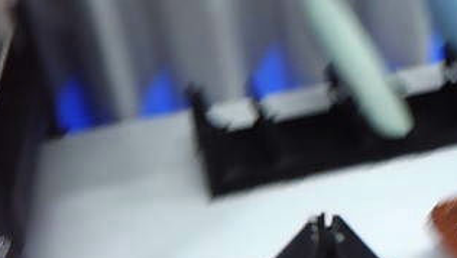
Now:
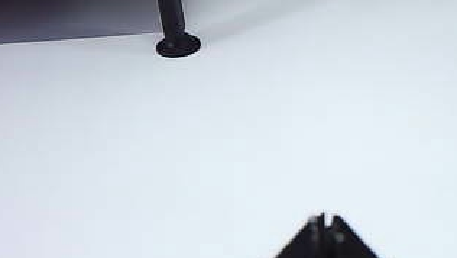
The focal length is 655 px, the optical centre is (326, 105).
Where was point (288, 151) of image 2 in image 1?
out of view
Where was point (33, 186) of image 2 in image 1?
out of view
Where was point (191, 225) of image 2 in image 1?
out of view
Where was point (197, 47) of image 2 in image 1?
out of view
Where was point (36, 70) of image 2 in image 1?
out of view
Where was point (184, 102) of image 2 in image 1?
out of view
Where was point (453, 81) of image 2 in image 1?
out of view
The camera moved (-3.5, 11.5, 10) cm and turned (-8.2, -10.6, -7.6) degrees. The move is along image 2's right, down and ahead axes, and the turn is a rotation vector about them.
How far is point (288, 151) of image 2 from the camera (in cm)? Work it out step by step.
Same point in image 1: out of view, so can't triangulate
Depth ≈ 33.4 cm
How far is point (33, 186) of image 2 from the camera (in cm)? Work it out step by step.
Same point in image 1: out of view, so can't triangulate
Depth ≈ 31.9 cm
